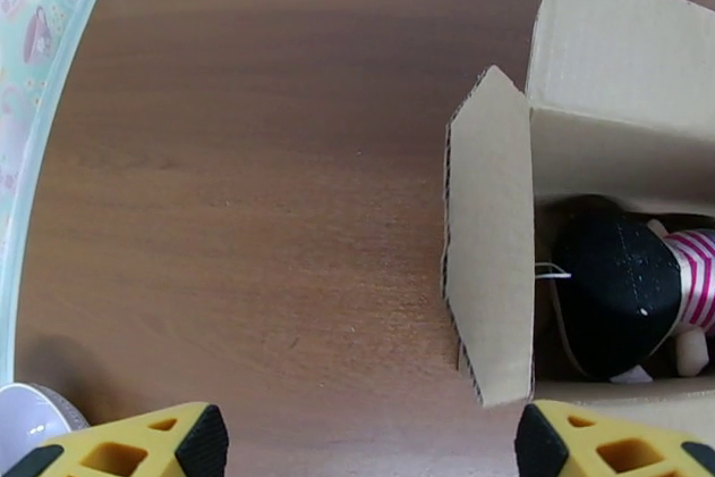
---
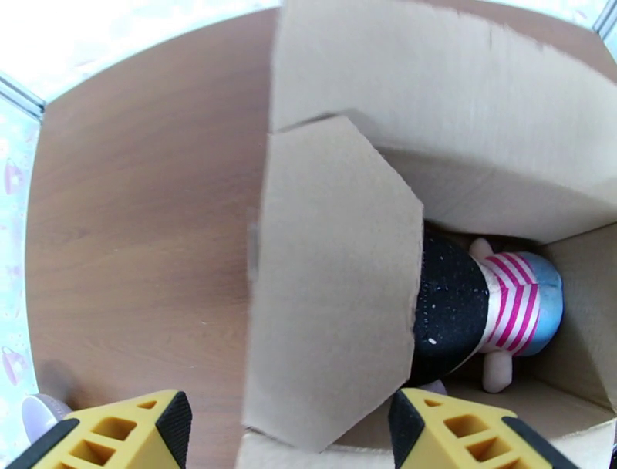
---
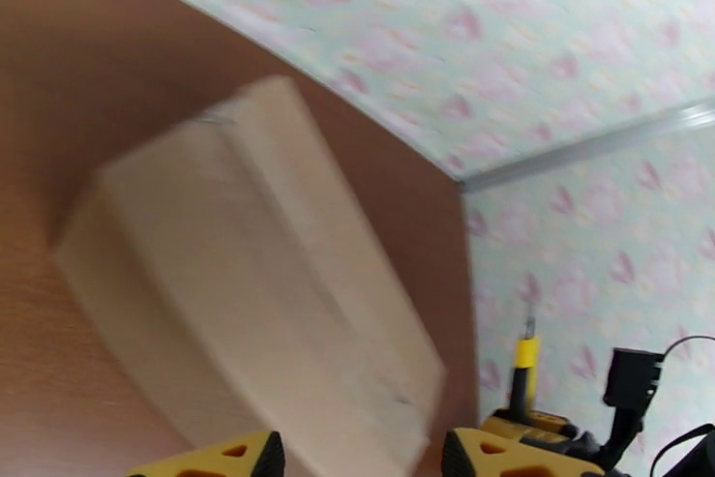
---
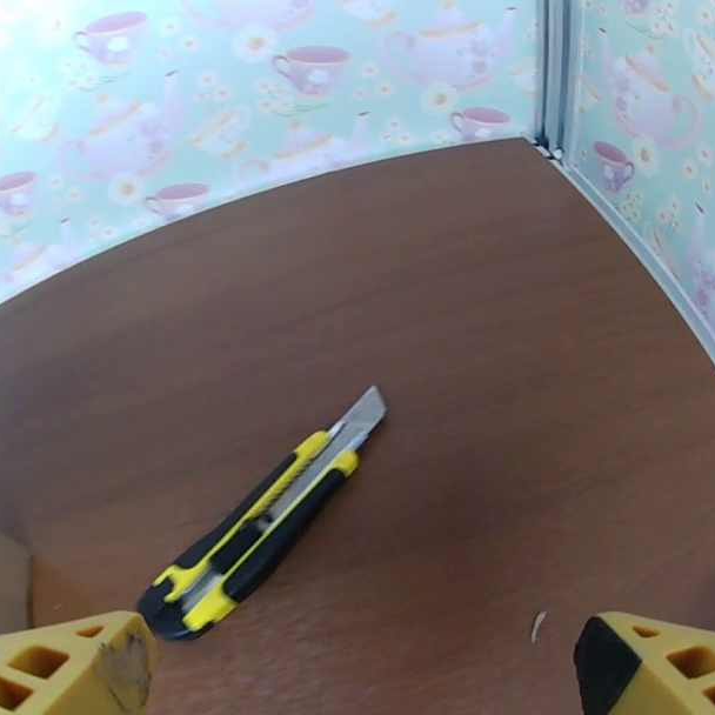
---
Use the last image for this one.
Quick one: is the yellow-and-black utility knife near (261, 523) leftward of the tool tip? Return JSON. {"estimate": true}
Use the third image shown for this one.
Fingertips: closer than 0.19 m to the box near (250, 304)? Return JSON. {"estimate": true}
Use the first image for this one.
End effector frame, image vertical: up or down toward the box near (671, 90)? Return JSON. {"estimate": "up"}
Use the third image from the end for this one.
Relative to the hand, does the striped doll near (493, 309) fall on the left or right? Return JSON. {"estimate": "right"}
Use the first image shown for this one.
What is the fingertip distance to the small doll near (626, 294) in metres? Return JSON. {"estimate_m": 0.210}
